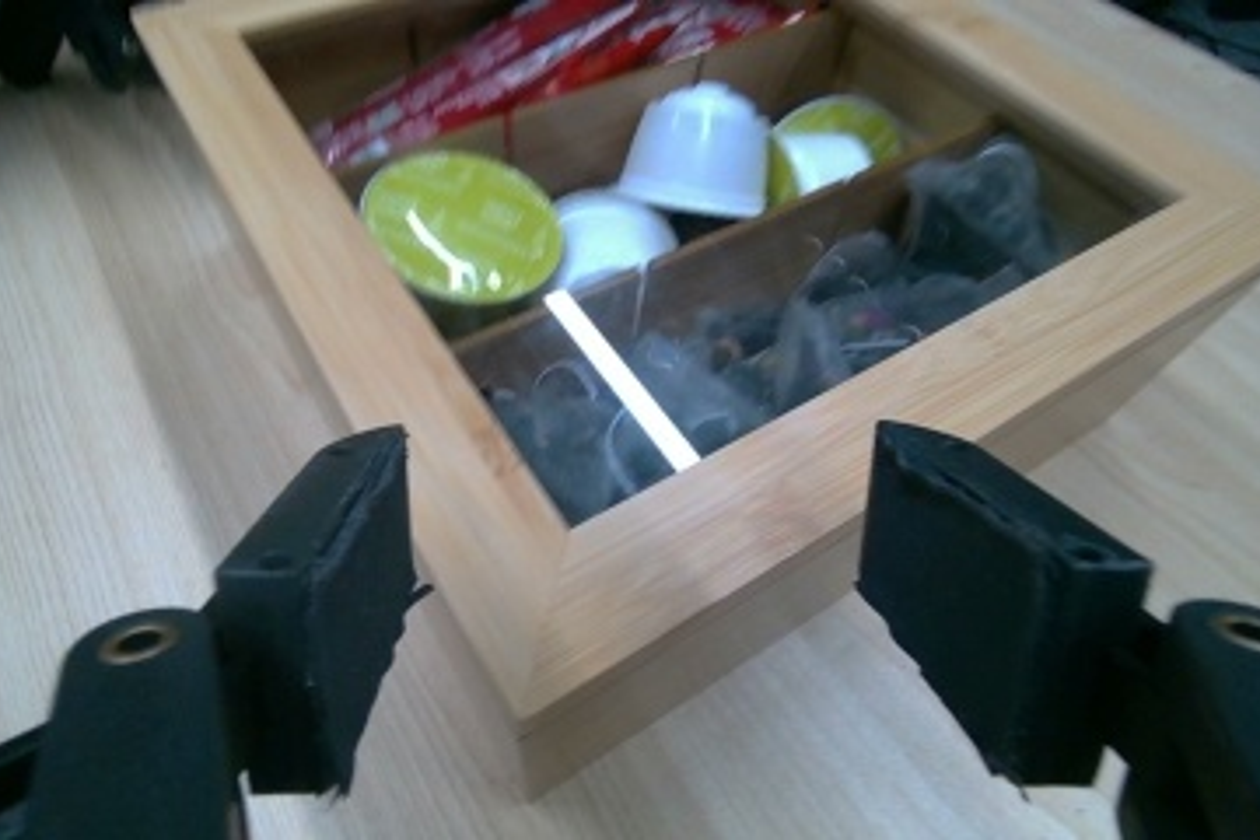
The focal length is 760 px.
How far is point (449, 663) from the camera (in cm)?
20.2
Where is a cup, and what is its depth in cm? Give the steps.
Location: (701, 148)
Edge pixels: (638, 132), (764, 163)
Size in the image = √((764 − 638)² + (163 − 132)²) = 130 px
Real size ≈ 3.9 cm
Distance = focal length × real size / size in the image = 760 × 3.9 / 130 = 22.8 cm
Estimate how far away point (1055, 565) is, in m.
0.067
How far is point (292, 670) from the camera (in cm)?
6.6
